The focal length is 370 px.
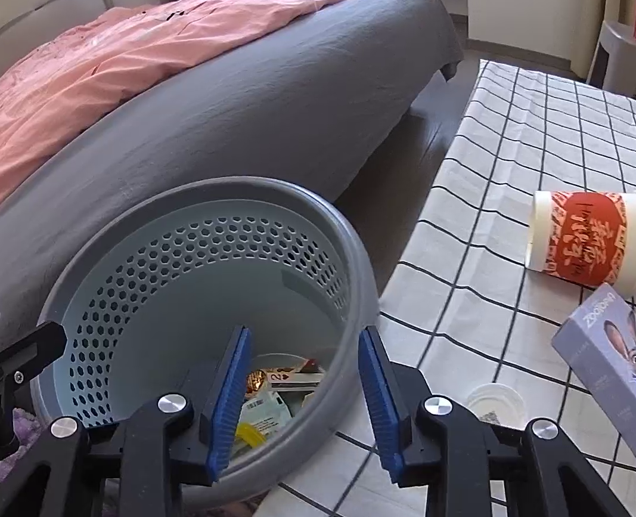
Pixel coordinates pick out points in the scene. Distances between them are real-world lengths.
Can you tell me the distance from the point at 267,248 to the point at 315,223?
0.287 ft

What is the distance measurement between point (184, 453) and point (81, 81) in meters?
0.552

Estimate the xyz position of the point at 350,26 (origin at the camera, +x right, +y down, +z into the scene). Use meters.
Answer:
(0.065, -0.441, 0.597)

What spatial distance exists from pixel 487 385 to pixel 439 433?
131mm

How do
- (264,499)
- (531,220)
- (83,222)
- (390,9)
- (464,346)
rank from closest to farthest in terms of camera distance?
(264,499), (464,346), (531,220), (83,222), (390,9)

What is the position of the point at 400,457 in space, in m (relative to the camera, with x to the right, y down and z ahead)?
(0.018, 0.042, 0.068)

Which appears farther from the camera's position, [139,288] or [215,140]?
[215,140]

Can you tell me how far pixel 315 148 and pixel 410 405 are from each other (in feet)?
1.732

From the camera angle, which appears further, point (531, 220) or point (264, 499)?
point (531, 220)

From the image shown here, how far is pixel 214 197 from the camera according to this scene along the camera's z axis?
1.040ft

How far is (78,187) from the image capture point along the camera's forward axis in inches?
13.28

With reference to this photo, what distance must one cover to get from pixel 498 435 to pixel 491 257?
0.185 metres

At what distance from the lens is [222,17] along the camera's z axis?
53.9cm

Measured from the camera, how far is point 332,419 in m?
0.169

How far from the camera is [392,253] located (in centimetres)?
87.7

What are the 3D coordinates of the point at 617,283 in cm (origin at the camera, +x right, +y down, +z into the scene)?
(18.6, 1.8, 17.0)

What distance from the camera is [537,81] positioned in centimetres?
40.4

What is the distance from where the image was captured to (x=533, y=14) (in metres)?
1.272

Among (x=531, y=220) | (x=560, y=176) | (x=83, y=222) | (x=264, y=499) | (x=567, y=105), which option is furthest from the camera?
(x=567, y=105)

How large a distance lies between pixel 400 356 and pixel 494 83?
14.51 inches

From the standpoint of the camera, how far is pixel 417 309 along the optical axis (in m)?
0.220

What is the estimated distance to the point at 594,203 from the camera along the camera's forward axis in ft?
0.579

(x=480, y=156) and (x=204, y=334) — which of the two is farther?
(x=204, y=334)
